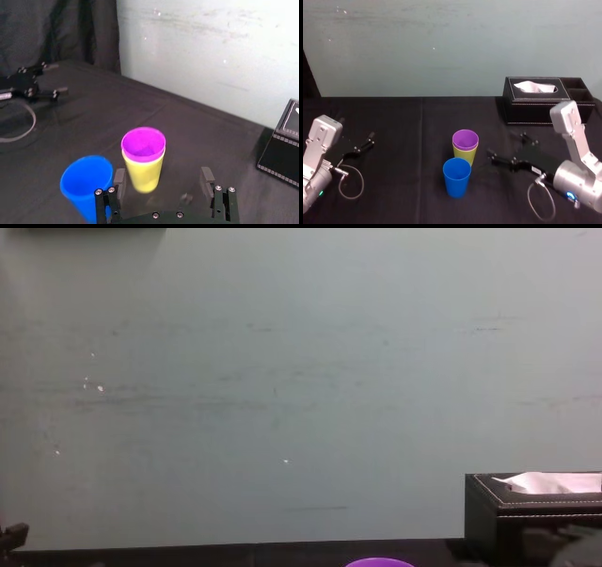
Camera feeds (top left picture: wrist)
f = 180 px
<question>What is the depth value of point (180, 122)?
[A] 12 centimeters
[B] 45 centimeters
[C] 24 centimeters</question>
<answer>[B]</answer>
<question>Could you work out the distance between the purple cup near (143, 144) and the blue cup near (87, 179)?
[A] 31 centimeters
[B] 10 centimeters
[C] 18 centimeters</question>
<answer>[B]</answer>
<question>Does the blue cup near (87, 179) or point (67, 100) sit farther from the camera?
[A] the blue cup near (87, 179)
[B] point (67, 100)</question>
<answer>[B]</answer>
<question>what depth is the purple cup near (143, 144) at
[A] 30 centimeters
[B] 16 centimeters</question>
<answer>[A]</answer>
